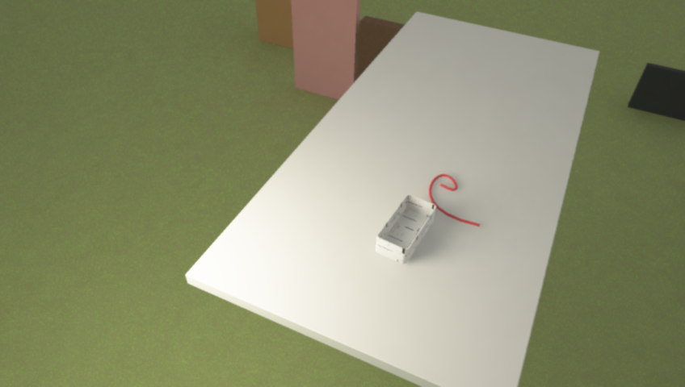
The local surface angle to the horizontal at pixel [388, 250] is 90 degrees.
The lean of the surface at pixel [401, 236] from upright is 90 degrees.
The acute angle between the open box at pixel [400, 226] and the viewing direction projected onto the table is 29 degrees.
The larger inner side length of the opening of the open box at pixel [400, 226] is 14.2 centimeters.
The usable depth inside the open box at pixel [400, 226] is 4.2 centimeters.
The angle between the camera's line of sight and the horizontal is 43 degrees.
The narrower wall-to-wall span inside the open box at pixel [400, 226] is 6.5 centimeters.
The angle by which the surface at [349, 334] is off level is 0 degrees.
